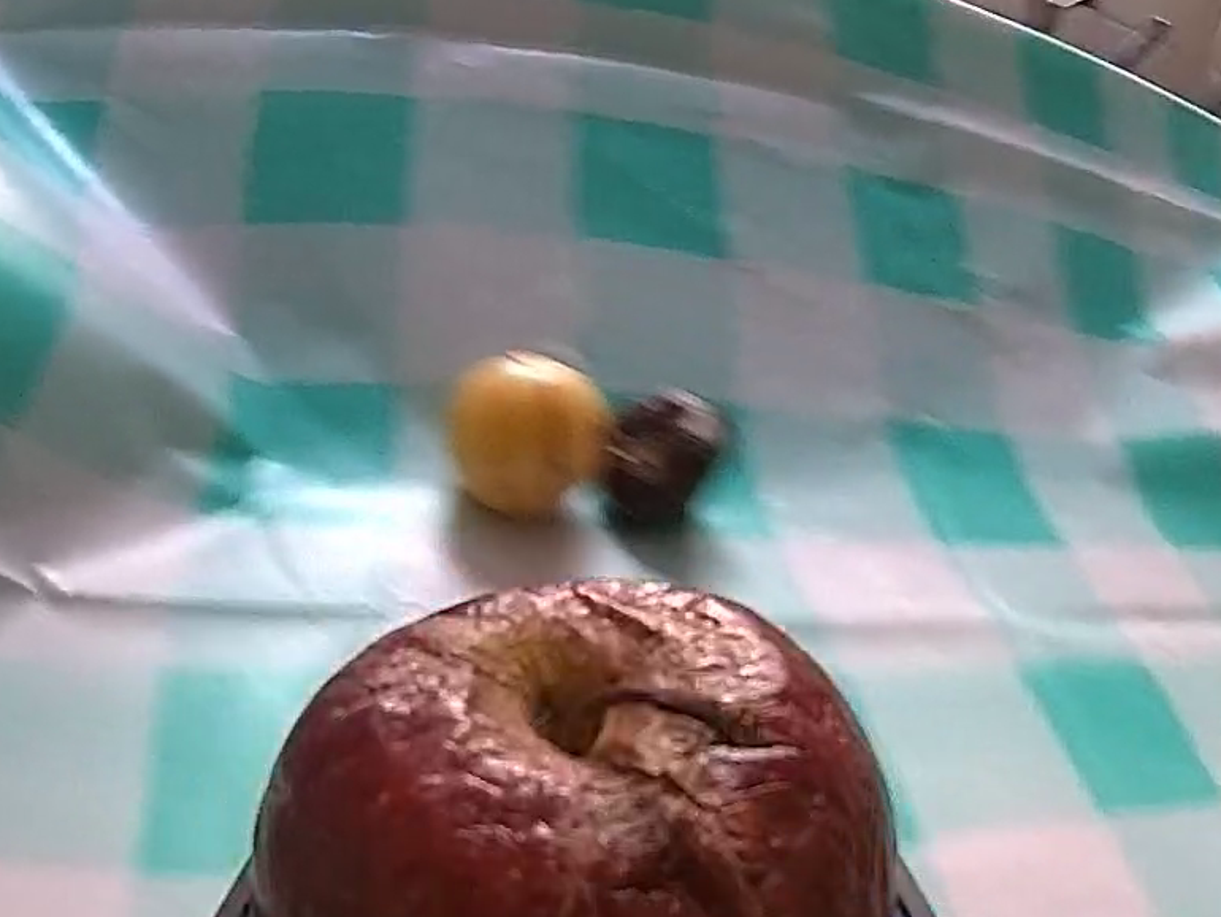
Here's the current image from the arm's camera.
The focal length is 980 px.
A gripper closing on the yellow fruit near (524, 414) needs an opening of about 1.7 inches.
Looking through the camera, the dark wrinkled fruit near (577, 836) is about 2.8 inches away.
